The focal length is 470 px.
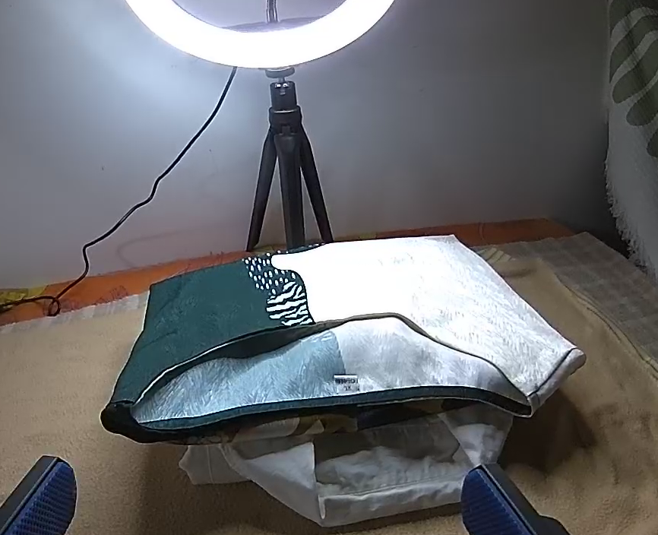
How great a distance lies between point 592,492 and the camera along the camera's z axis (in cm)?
20.3

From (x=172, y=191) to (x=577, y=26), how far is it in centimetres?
63.7

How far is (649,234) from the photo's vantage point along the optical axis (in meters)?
0.550

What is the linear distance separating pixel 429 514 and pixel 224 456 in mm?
102

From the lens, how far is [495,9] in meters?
0.535

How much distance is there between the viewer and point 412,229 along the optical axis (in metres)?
0.619

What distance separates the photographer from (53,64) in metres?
0.392

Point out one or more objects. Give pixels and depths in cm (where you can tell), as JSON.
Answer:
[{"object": "white folded garment", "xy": [375, 482], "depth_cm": 20.5}, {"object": "small white label", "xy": [346, 384]}]

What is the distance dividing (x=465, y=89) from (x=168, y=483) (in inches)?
21.95

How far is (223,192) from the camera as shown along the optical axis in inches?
19.94

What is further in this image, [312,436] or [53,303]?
[53,303]

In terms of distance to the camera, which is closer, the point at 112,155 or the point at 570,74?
the point at 112,155

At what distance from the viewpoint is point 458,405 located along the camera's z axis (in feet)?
0.826

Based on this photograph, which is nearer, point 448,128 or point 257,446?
point 257,446

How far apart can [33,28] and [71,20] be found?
42mm

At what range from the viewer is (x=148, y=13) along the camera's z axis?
1.137 ft

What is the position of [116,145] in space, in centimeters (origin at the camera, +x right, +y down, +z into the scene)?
(-21.8, -13.4, 45.1)

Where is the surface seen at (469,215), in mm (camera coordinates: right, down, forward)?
(197, -75, 638)
